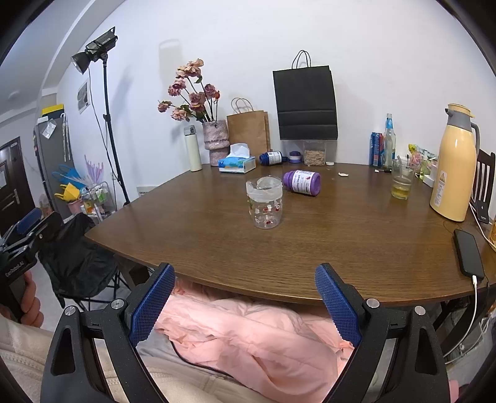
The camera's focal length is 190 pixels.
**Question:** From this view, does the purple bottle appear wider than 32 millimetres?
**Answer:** yes

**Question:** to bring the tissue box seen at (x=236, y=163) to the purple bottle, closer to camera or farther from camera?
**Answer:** closer

